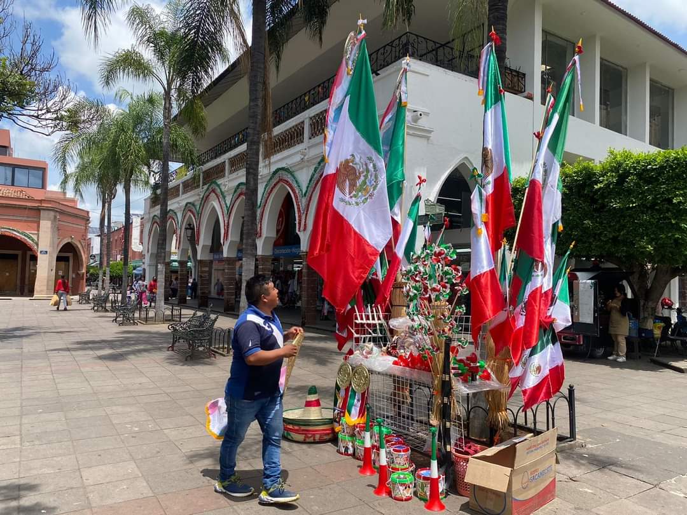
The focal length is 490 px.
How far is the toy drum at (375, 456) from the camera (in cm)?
454.7
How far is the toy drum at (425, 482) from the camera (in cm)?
400.4
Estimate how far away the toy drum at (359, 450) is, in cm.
478.9
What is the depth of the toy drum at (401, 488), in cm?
396.7
